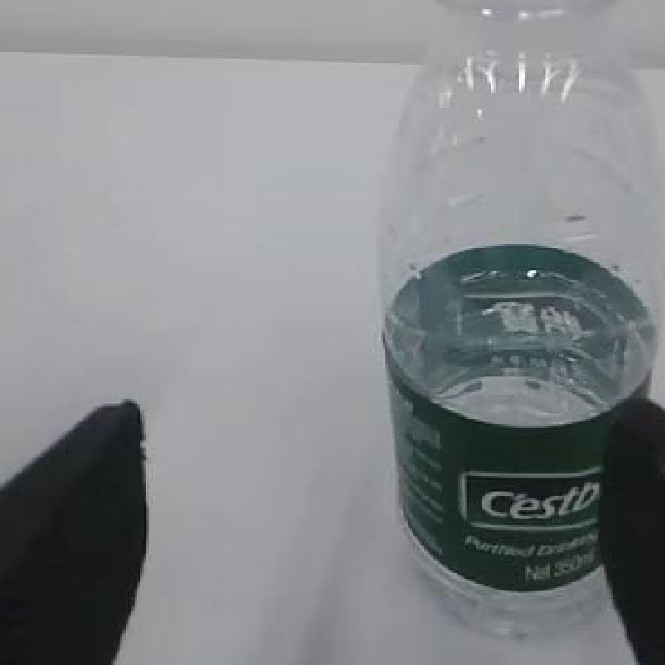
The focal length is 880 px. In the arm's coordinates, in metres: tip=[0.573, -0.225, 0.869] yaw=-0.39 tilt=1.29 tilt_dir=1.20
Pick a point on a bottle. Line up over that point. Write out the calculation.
Bottle: pixel (540, 360)
Spot straight below the gripper: below the image
Offset right in the image ≈ 0.033 m
Offset up in the image ≈ 0.038 m
Image right, in the arm's axes = (cos(yaw), sin(yaw)) = (cos(-0.39), sin(-0.39)) = (0.925, -0.380)
Image up, in the arm's axes = (-sin(yaw), cos(yaw)) = (0.380, 0.925)
Move = offset right × image right + offset up × image up = 0.033 × (0.925, -0.380) + 0.038 × (0.380, 0.925) = (0.045, 0.023) m
Target = tip + move = (0.573, -0.225) + (0.045, 0.023) = (0.618, -0.202) m
Distance to move = √(0.045² + 0.023²) = 0.051 m
Lined up before moving (within 0.02 m)? 0.051 ≥ 0.02, so no
